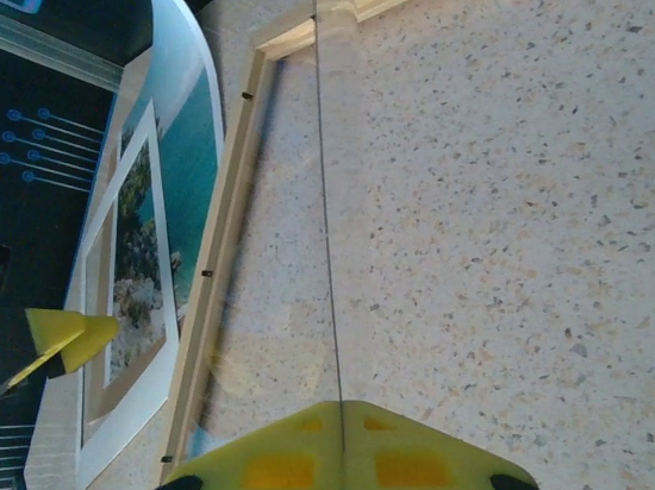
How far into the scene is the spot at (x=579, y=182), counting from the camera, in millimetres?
170 millimetres
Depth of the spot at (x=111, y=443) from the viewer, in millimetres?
483 millimetres
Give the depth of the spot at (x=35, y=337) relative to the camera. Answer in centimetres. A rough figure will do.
33 centimetres
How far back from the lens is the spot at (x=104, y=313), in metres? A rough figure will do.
0.59 metres
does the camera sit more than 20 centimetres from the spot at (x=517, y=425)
nope
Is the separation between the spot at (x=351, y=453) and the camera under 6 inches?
yep
